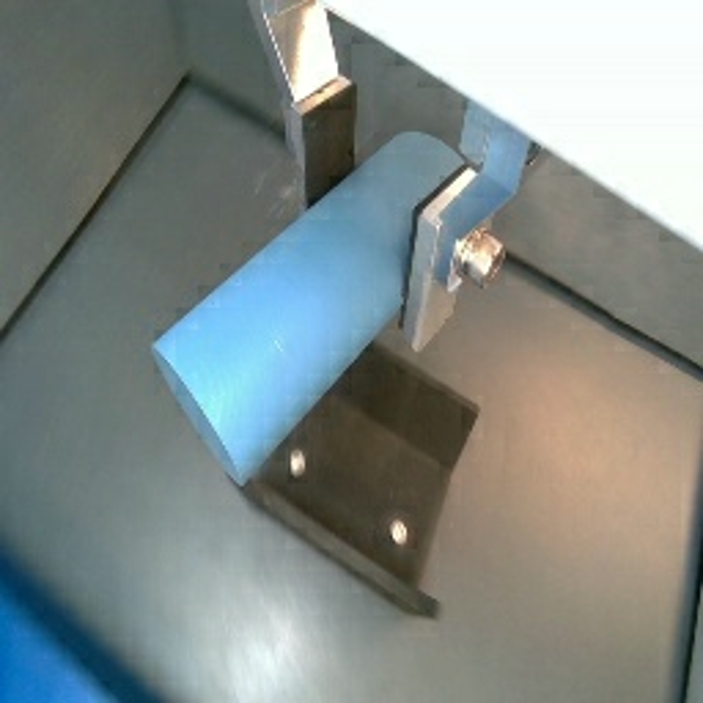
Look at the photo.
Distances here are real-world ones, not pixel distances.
Measured point to point, pixel (556, 553) and pixel (262, 171) are 322 mm apart.
Between pixel (284, 388) and pixel (284, 624), the more distant from the lens is pixel (284, 624).
From the lens, pixel (635, 352) is about 340 mm away.
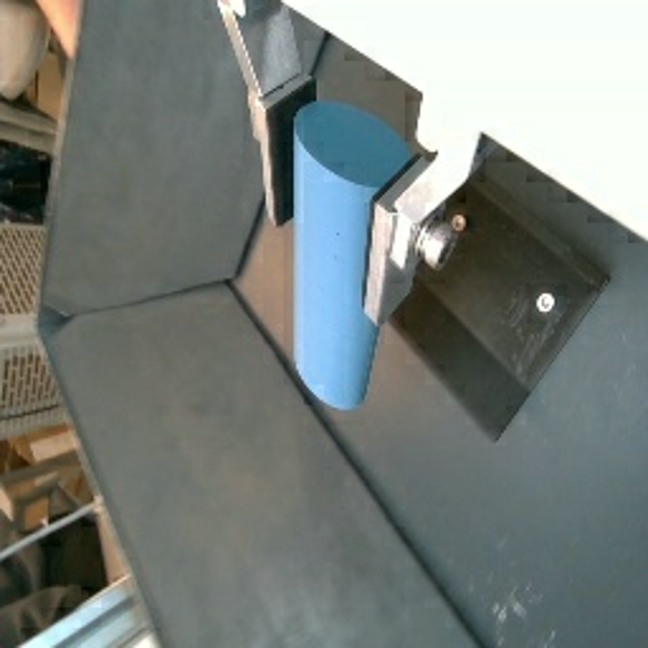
Measured point to point, pixel (548, 335) and pixel (585, 494) are 87 mm apart.
Between pixel (585, 494) and pixel (327, 608), the more distant from the lens is pixel (327, 608).
From the lens, pixel (69, 578) is about 1101 mm away.
